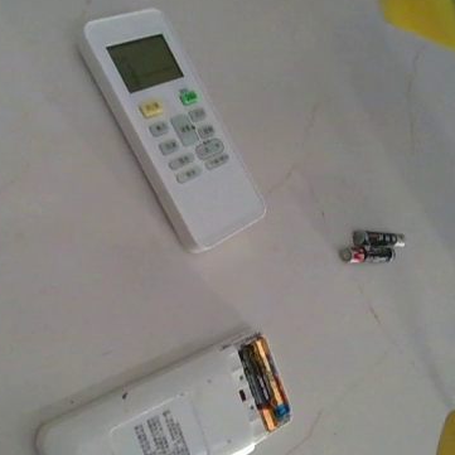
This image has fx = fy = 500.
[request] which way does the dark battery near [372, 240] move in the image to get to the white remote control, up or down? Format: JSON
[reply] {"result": "up"}
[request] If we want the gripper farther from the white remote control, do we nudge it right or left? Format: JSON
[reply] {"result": "right"}
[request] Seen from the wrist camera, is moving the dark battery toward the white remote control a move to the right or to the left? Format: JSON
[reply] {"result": "left"}
